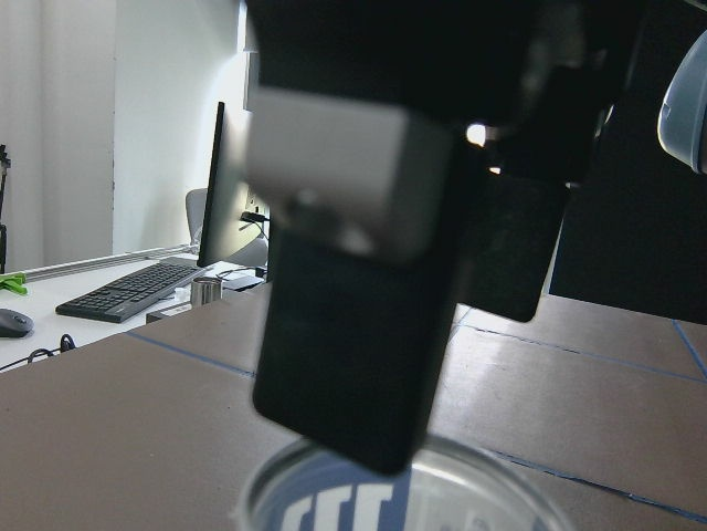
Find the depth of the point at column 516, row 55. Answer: 3 inches
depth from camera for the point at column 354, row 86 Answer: 3 inches
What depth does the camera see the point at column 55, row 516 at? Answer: 15 inches
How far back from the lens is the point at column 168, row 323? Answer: 31 inches
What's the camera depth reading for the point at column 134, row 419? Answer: 20 inches
